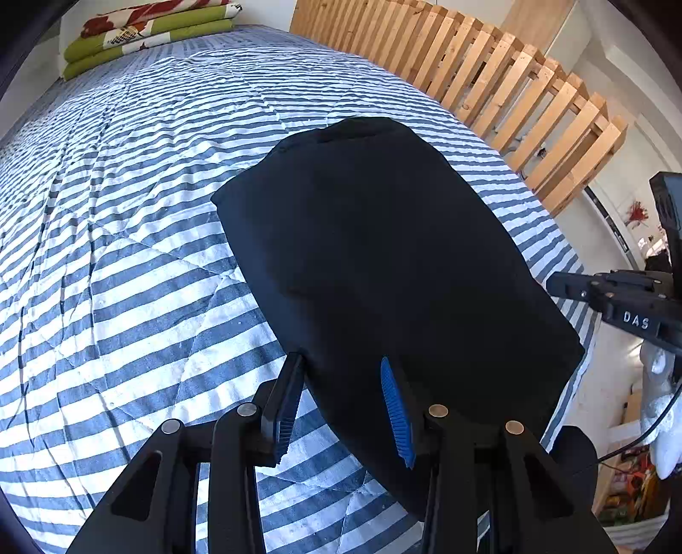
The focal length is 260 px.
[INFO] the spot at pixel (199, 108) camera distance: 9.4 inches.
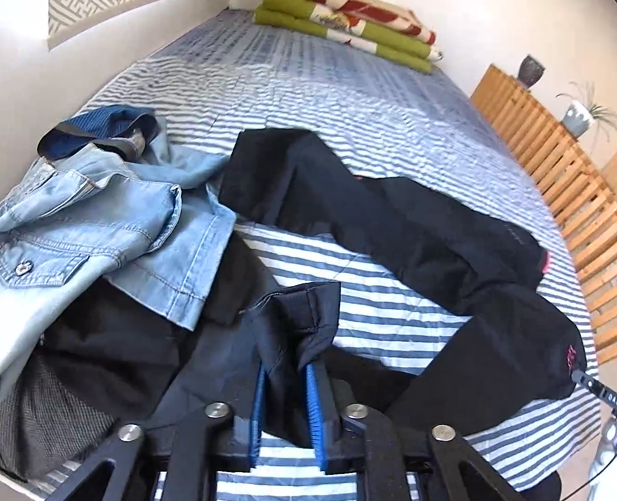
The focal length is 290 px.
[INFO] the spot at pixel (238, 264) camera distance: 11.6 inches.
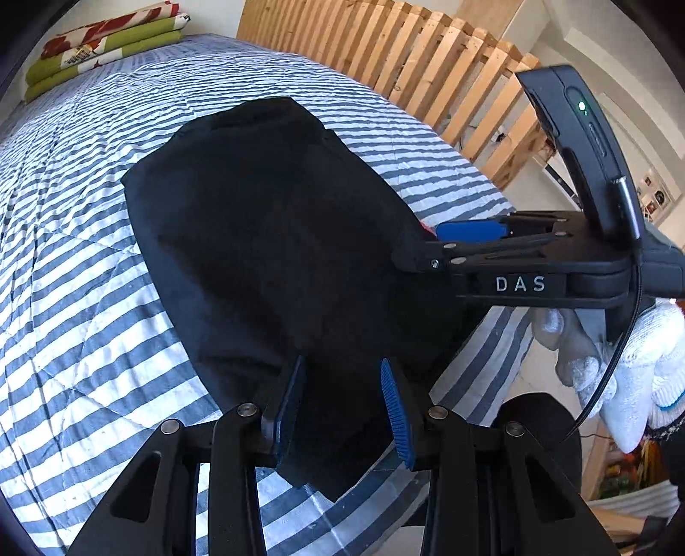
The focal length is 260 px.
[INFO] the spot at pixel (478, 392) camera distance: 6.5 inches.
